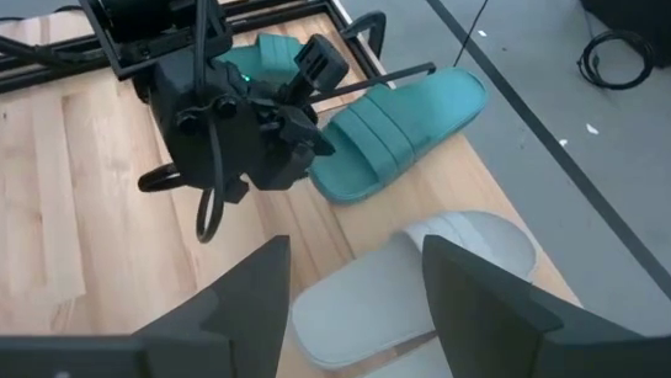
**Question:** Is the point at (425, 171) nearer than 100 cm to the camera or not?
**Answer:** yes

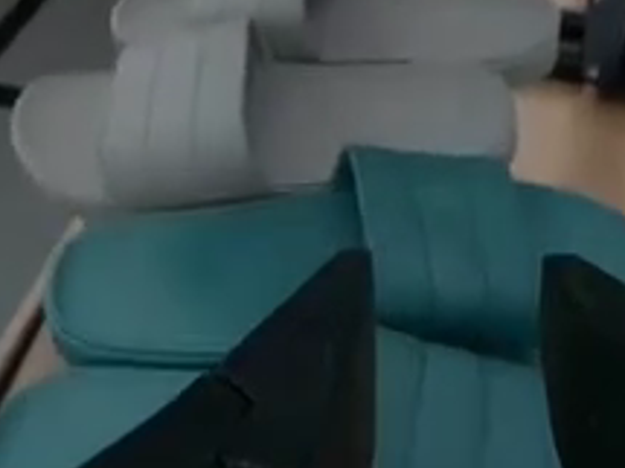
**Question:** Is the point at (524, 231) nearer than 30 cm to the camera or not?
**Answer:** no

